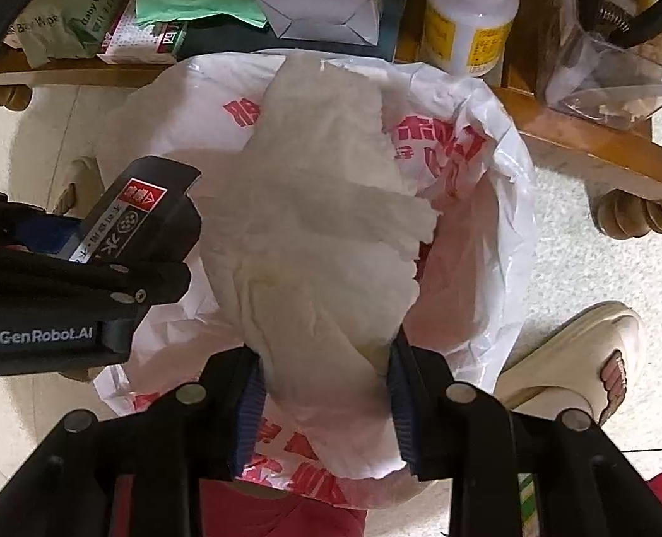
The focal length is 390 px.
How much distance separates the camera from point 277,183? Roughly is fine.
=> about 0.10 metres
How much distance lies between point 431,111 and point 498,327, point to point? Roughly is fine.
=> about 0.11 metres
Estimate the distance from the camera to point 498,327. Roughly is fine.
=> about 0.16 metres
